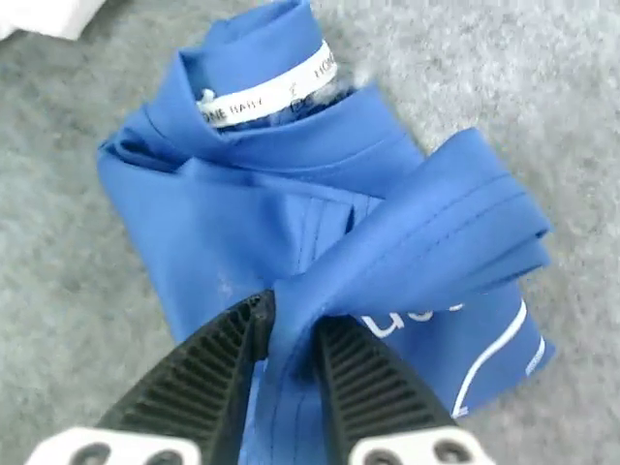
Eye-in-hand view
Between the spot at pixel [49, 100] and the spot at pixel [96, 435], the one that lies farther from the camera is the spot at pixel [49, 100].
The range from the camera to the spot at pixel [150, 98] is 179 millimetres.
The distance separating the spot at pixel [49, 100] and the spot at pixel [476, 46] is roughly 176 millimetres.
The distance from the spot at pixel [400, 18] to the spot at pixel [96, 435] is 178 millimetres.
The distance between the camera and the spot at pixel [408, 123] comes out to 185 millimetres.
The spot at pixel [58, 321] lies at roughly 186 millimetres from the camera.
The actual distance between the spot at pixel [408, 123] and the spot at pixel [150, 98] is close to 107 millimetres.
